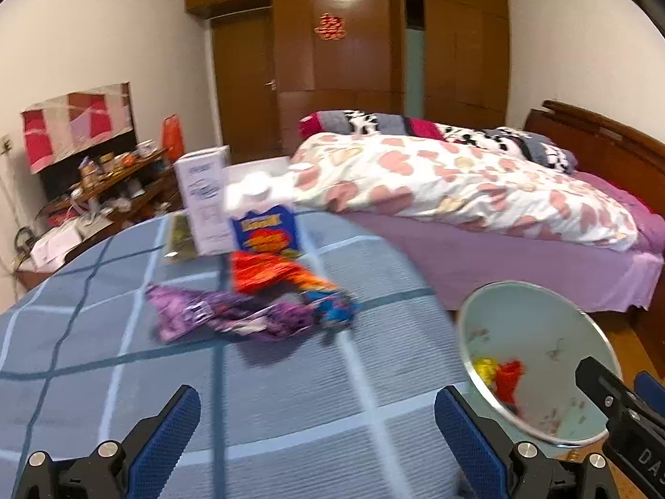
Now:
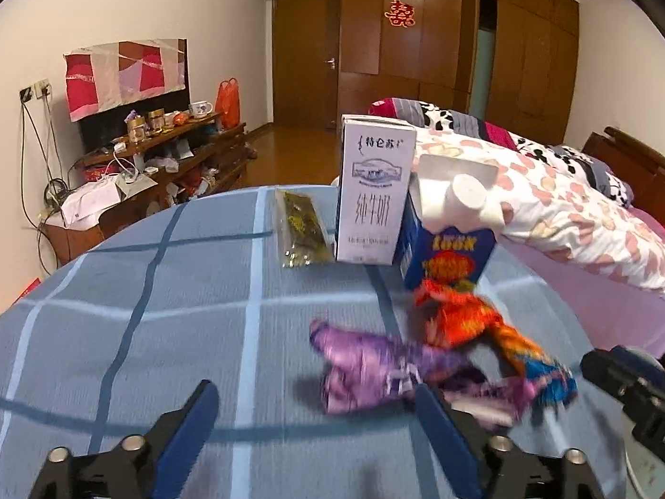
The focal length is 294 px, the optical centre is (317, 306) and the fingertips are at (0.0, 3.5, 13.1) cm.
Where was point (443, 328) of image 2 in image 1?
[237, 279]
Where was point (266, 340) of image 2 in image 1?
[144, 308]
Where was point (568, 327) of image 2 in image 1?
[390, 270]
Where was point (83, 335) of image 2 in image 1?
[45, 325]
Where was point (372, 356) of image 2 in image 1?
[178, 299]
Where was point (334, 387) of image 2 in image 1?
[164, 324]
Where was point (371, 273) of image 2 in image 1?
[220, 258]
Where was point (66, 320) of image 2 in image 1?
[35, 318]
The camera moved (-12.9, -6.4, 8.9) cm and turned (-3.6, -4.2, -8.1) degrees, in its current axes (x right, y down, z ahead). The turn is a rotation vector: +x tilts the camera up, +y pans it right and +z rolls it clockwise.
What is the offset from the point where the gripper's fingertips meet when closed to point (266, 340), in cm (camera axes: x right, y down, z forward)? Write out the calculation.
Same point in image 1: (144, 308)
Lens distortion: too large to triangulate
Depth: about 20.4 cm
Right of the camera = (x - centre x) * depth / focal length = (266 - 317) * 20.4 / 294 = -3.5 cm
Down from the camera = (y - centre y) * depth / focal length = (340 - 306) * 20.4 / 294 = 2.4 cm
From the fingertips = (right, down, depth) - fingertips = (-3.5, 2.4, 20.4) - (0.0, 3.5, 13.1) = (-3.5, -1.1, 7.3) cm
Would the fingertips close on that exact spot? no
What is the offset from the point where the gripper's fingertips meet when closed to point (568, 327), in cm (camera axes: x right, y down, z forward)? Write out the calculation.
Same point in image 1: (390, 270)
Lens distortion: too large to triangulate
Depth: about 19.7 cm
Right of the camera: about 23.4 cm
Down from the camera: about 2.0 cm
From the fingertips = (right, down, depth) - fingertips = (23.4, 2.0, 19.7) - (0.0, 3.5, 13.1) = (23.4, -1.5, 6.6) cm
Would the fingertips close on that exact spot? no
